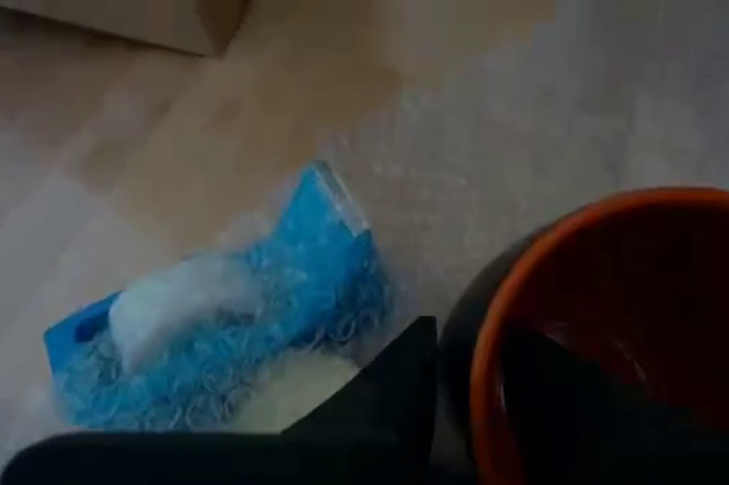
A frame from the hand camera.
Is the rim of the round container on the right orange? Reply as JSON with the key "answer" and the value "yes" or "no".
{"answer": "yes"}
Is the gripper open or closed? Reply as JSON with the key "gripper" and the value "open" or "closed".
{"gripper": "open"}
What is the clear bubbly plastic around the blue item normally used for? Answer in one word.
Protection
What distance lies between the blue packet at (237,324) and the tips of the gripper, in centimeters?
~8.9 cm
